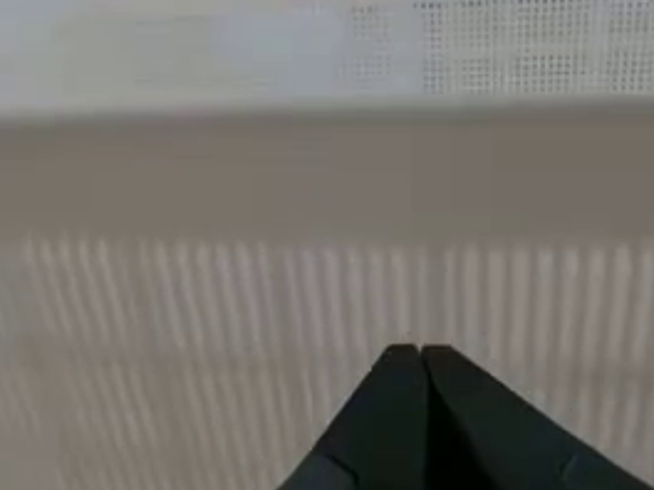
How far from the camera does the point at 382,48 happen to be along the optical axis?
0.379m

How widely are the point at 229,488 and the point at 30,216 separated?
0.238ft

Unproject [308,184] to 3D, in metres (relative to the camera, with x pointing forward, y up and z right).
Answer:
(0.135, 0.010, -0.003)

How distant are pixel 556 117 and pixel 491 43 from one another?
262 millimetres

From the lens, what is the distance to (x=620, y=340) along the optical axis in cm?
13.8

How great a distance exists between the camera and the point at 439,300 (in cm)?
14.1

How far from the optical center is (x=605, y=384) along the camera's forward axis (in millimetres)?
143

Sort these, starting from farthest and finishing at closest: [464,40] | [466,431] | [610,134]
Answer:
[464,40] > [610,134] > [466,431]

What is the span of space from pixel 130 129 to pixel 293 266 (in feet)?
0.121

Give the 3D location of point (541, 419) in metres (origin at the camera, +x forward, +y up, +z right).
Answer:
(0.082, -0.018, 0.022)

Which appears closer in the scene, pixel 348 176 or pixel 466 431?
pixel 466 431

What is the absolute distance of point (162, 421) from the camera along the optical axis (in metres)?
0.170

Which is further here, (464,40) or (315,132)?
(464,40)

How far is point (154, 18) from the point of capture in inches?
15.84

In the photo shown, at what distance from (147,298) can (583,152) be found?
8.4 cm

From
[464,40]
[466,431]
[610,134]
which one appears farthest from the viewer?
[464,40]

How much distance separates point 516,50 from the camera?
1.206ft

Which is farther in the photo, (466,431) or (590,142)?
(590,142)

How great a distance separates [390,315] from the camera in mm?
145

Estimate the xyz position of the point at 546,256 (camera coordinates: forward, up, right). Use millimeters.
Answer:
(133, -2, 36)

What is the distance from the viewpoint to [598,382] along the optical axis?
0.144m

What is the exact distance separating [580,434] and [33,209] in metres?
0.110

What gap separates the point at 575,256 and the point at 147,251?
0.250ft
